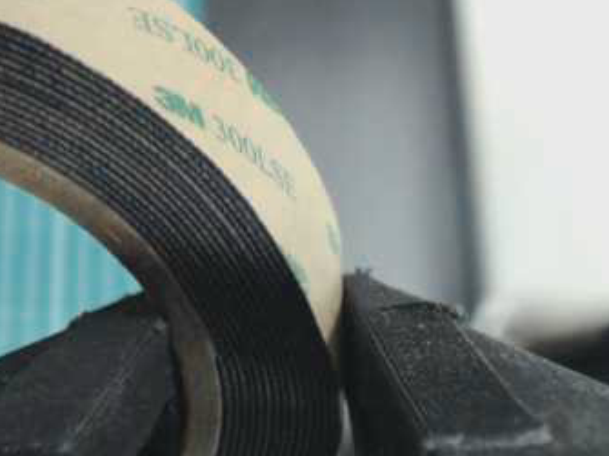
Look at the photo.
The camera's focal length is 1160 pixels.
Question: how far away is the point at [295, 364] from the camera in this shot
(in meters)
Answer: About 0.138 m

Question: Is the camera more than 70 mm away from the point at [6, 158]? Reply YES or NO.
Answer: YES

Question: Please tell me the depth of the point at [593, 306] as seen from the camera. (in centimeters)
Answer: About 54.2 cm

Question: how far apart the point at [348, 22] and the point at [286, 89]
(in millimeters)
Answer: About 51 mm

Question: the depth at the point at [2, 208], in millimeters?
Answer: About 463 mm

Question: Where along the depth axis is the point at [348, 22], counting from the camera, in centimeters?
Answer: About 54.7 cm

